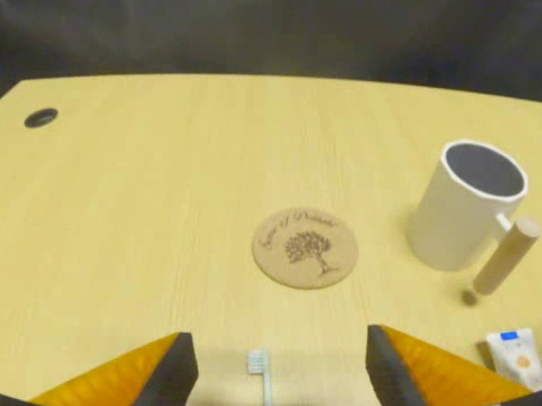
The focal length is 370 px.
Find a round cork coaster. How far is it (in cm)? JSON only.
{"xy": [304, 244], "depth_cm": 31.4}
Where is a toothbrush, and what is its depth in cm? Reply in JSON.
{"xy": [258, 360], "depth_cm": 22.2}
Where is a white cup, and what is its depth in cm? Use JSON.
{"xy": [461, 221], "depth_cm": 26.6}
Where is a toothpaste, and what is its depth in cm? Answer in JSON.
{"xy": [512, 343], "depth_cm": 21.8}
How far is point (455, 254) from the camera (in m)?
0.286
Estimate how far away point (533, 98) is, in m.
0.747
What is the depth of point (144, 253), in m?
0.295
